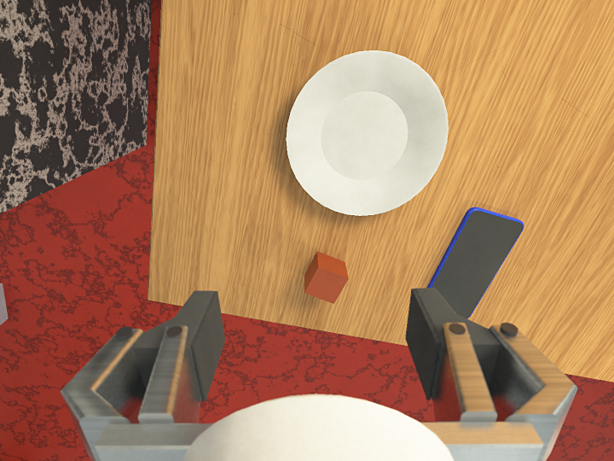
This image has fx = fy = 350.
Report the point-to-point distance between the spot at (24, 392) and the phone located at (474, 258). Give it in cm. Format: JSON -> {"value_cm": 195.6}
what depth is the plate located at (367, 132) at
Give it in cm. Format: JSON -> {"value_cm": 35.6}
Hey, which is nearer the camera, the block located at (325, 277) or the spot at (179, 43)? Format: JSON -> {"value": "spot at (179, 43)"}
Between the block located at (325, 277) and the plate located at (367, 132), what's the distance, in cm? Format: JSON -> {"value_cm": 16.2}
Need to know the nearer one: the spot at (582, 175) or the spot at (14, 452). Format: JSON -> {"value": "spot at (582, 175)"}
i need the depth for the phone located at (474, 258)
Give it in cm. Format: JSON -> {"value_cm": 41.4}
Give an estimate of the distance between the spot at (290, 148) and the spot at (216, 153). Give it in cm. Format: JSON -> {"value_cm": 8.3}
